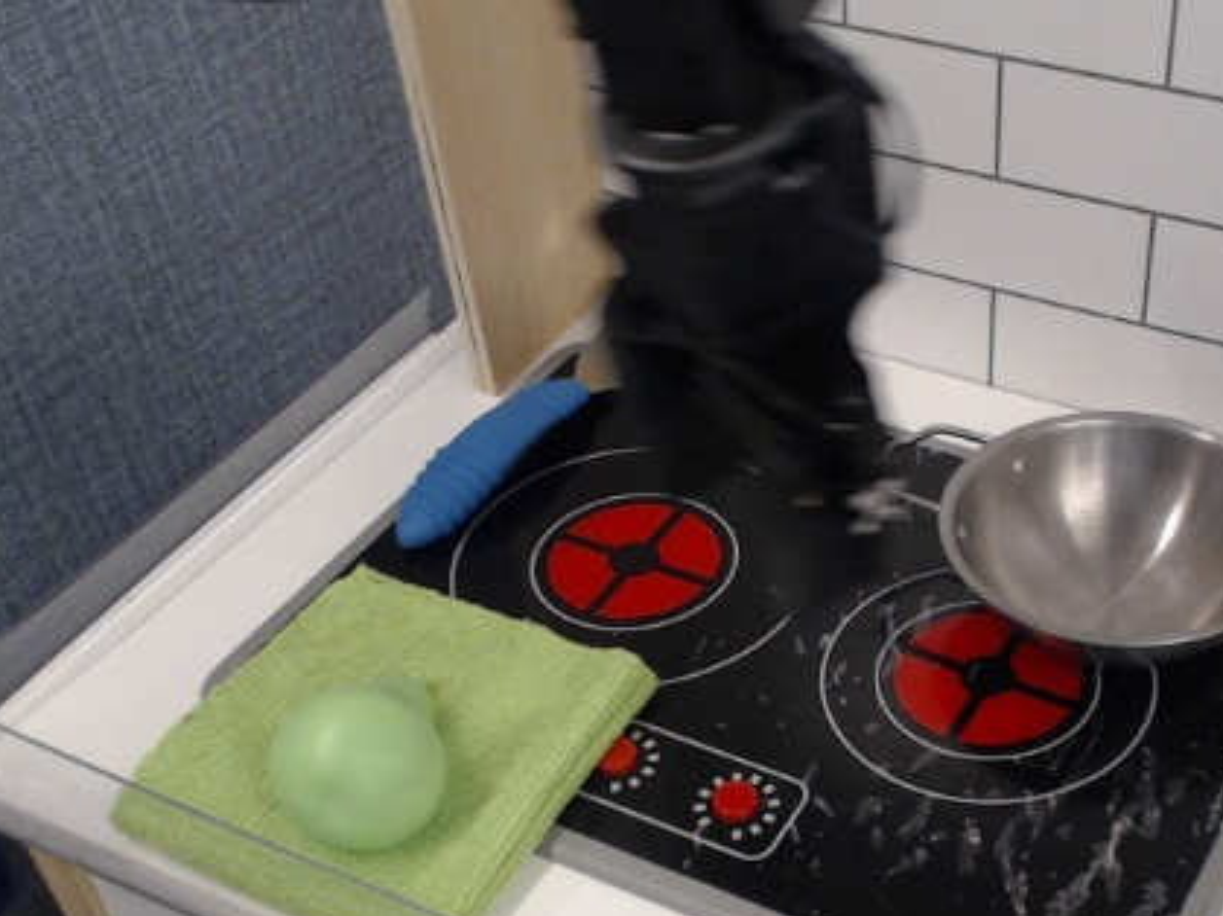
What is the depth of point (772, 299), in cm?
37.3
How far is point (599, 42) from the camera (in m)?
0.34
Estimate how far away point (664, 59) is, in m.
0.33
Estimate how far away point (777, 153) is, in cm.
35.3
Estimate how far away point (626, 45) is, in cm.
33.4
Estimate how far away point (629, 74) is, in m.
0.34
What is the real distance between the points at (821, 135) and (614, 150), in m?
0.04
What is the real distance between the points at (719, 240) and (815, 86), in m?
0.04
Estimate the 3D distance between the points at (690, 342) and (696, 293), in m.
0.01
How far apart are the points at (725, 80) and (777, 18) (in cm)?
1.5
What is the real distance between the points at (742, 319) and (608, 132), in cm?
4.7
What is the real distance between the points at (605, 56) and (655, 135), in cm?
1.7
